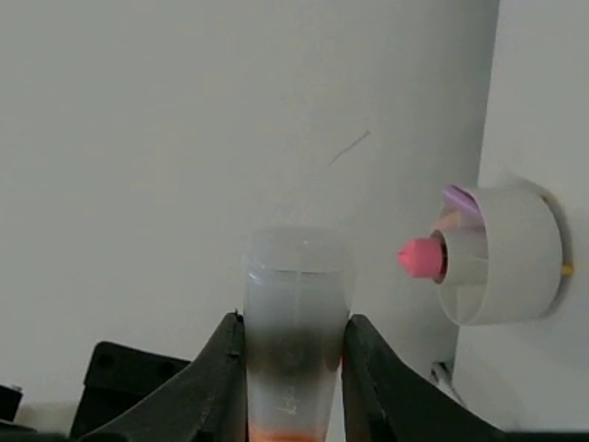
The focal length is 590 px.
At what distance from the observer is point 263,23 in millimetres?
783

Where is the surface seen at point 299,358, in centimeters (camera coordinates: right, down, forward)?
(0.1, 3.3, 14.3)

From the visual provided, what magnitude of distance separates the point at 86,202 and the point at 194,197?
148mm

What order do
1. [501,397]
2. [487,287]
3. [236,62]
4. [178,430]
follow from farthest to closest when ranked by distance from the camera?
1. [236,62]
2. [501,397]
3. [487,287]
4. [178,430]

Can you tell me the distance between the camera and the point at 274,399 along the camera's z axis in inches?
6.02

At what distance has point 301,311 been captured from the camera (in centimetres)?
13.4

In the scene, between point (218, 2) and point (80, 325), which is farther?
point (80, 325)

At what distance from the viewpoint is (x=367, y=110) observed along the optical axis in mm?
833

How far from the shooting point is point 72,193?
32.31 inches

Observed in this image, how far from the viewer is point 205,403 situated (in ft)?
0.286

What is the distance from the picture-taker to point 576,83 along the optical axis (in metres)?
0.578

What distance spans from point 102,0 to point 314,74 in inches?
11.24

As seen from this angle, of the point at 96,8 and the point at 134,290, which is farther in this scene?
the point at 134,290

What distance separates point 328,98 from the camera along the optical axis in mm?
822

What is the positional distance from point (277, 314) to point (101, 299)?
0.795 m

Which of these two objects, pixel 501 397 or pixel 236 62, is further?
pixel 236 62

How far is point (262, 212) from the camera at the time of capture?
86.1 cm

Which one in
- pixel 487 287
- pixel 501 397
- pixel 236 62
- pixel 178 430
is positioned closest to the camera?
pixel 178 430

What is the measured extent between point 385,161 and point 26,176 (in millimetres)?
498

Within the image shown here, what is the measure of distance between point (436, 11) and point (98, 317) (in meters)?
0.651

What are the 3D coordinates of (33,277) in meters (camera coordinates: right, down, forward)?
(-0.373, 0.081, 0.851)

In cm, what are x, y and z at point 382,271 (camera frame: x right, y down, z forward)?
(13.6, 7.8, 91.2)
